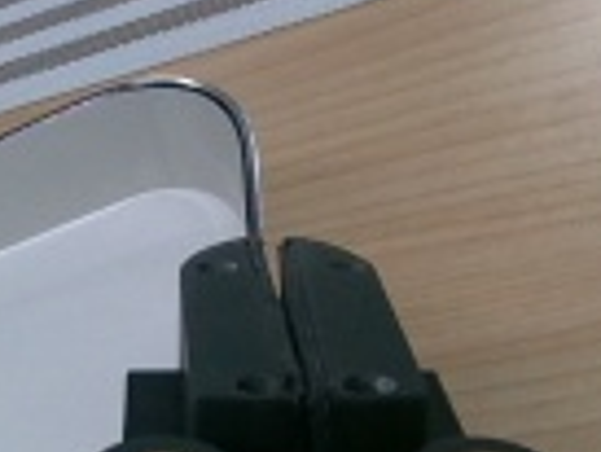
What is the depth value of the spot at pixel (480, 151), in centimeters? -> 18.5 centimeters from the camera.
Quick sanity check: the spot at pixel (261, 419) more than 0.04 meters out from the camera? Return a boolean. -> True
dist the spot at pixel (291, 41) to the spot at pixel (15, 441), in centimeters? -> Straight line: 11.8 centimeters.
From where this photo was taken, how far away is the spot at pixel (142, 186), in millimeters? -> Somewhere near 181 millimeters.
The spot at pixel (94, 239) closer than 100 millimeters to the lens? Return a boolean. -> False
